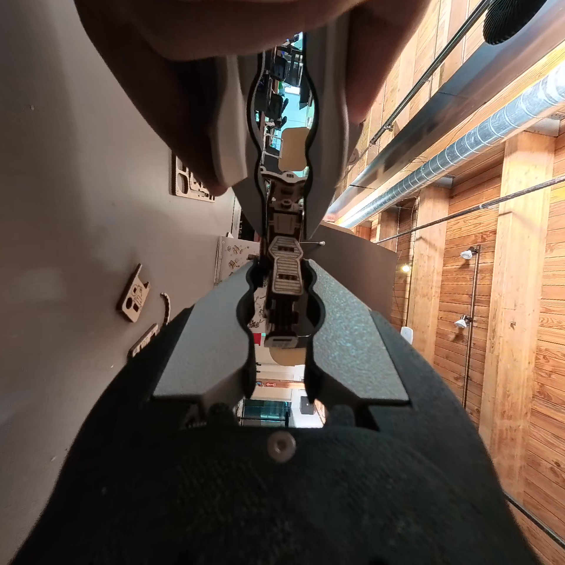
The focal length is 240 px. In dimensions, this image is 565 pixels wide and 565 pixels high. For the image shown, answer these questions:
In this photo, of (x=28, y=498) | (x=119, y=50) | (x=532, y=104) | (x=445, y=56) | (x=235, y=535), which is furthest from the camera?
(x=445, y=56)

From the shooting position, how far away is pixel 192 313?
9.1 cm

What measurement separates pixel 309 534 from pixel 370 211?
4698mm

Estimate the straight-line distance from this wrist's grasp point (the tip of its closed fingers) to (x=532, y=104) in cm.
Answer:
276.2

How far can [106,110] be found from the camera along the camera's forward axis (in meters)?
0.11

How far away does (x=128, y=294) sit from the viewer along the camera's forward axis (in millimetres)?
139

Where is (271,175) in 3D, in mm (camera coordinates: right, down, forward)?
(-6, -64, 142)

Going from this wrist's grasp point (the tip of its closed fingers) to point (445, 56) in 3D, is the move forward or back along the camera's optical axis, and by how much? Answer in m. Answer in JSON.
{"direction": "forward", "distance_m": 3.131}

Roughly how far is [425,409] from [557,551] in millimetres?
3623

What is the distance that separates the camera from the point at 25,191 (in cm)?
7.7

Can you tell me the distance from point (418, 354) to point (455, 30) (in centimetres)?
559.4

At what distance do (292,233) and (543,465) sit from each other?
11.247ft

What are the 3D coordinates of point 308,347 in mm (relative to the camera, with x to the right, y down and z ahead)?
(9, 21, 77)

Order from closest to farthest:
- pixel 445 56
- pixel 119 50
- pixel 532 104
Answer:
pixel 119 50, pixel 532 104, pixel 445 56

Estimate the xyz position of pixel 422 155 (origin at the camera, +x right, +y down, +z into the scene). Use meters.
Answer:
(1.947, -1.767, 3.306)

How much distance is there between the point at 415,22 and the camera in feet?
0.21

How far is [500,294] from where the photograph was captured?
2.25 metres

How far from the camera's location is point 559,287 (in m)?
2.11

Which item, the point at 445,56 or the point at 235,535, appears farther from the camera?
the point at 445,56

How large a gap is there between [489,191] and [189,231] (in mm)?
3837

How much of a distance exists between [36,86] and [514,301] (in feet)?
10.25

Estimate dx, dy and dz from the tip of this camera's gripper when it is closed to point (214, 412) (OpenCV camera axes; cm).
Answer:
(-1.7, 4.7, -9.4)

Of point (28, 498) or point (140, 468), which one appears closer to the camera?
point (140, 468)

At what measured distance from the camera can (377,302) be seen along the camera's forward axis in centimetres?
71.8

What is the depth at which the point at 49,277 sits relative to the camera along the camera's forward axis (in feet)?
0.29

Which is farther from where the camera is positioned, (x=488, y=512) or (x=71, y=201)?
(x=71, y=201)

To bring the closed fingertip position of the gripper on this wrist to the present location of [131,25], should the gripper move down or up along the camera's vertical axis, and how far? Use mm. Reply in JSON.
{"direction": "up", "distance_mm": 50}
